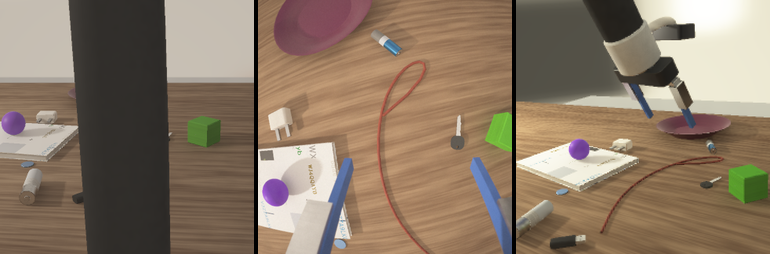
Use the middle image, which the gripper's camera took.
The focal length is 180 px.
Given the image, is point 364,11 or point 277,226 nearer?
point 364,11

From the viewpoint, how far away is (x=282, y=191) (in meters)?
0.210

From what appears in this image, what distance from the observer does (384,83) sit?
23.4 centimetres

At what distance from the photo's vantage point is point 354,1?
23.6 centimetres

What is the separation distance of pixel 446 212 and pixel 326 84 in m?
0.253

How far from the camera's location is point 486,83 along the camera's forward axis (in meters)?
0.217

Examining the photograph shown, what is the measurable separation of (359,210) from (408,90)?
0.184 metres

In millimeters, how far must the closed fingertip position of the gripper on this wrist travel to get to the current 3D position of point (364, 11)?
222

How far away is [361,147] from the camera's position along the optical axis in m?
0.236

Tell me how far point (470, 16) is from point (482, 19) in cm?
2.2

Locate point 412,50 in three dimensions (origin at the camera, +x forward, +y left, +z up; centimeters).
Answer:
(23.0, -3.7, 10.9)

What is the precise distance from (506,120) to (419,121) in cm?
11.3

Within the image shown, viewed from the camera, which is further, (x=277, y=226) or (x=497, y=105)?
(x=277, y=226)

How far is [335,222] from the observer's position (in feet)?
0.281

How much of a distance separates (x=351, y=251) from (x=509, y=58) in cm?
40.1

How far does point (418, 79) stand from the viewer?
225 mm

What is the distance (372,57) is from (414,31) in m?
0.075

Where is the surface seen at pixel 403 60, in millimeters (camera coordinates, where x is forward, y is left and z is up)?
(231, -25, 93)

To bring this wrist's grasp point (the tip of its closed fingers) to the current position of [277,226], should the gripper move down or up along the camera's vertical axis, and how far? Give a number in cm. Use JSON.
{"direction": "down", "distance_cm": 15.0}

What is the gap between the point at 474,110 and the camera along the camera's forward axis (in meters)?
0.219

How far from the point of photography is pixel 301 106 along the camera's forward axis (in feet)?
0.815

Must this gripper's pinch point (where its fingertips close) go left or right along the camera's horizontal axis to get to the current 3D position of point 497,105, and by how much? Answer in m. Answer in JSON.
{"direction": "right", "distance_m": 0.140}

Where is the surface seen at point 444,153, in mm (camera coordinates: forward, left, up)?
(223, -79, -36)
